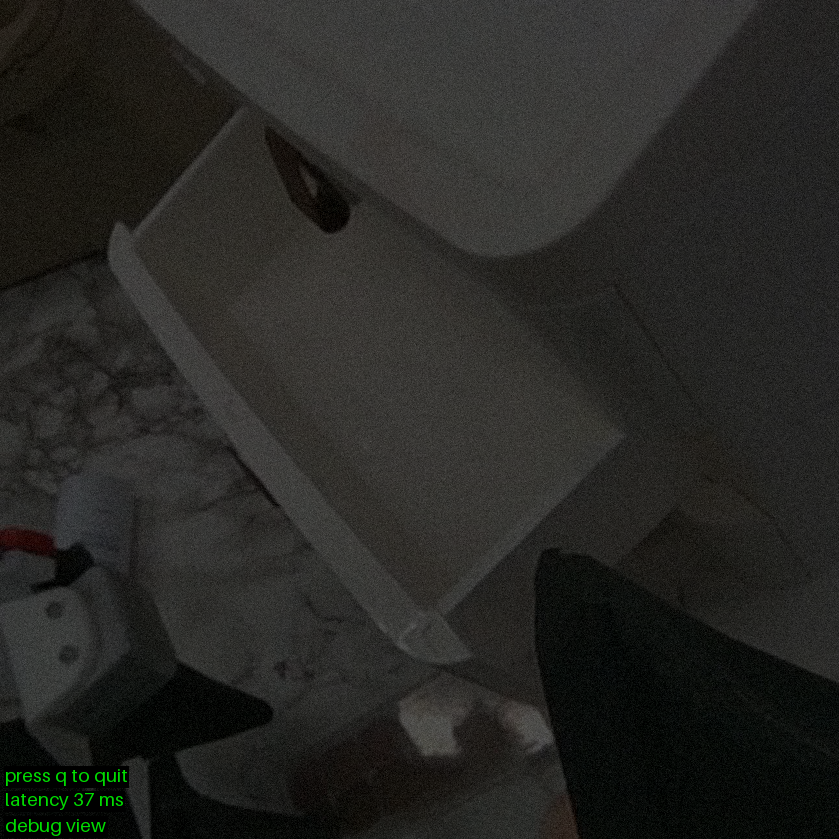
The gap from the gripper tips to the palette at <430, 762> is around thirty-two centimetres.
